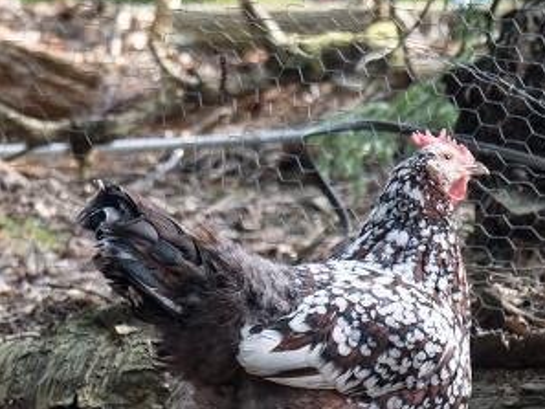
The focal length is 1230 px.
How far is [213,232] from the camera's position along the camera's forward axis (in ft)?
10.4

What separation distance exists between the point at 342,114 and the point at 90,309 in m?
1.31

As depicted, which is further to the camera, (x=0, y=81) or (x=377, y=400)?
(x=0, y=81)

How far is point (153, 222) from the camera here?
3006 mm

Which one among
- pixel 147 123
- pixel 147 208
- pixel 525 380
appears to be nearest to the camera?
pixel 147 208

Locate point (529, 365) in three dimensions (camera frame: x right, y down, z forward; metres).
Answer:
(0.79, 0.50, 3.77)

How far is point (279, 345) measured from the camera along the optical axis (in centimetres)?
301

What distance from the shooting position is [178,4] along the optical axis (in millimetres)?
6648

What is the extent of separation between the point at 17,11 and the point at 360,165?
305 cm

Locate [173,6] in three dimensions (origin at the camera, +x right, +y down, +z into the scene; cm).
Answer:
(-53, -106, 661)

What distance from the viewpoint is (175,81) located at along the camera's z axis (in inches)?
228

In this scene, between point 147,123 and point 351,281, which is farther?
point 147,123

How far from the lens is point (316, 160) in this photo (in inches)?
213

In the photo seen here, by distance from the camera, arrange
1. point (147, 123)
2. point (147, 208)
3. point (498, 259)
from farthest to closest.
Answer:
point (147, 123), point (498, 259), point (147, 208)

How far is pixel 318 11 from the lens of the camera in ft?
18.5

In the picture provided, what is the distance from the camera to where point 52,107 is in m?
6.68

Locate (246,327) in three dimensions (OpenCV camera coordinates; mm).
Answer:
(-64, 306, 3054)

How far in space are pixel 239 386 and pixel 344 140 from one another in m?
2.27

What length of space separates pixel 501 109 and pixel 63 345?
1752 mm

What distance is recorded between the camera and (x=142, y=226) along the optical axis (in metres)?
2.99

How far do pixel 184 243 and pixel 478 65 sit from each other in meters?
1.74

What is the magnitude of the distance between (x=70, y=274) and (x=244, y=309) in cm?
204

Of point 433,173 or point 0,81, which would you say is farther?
point 0,81
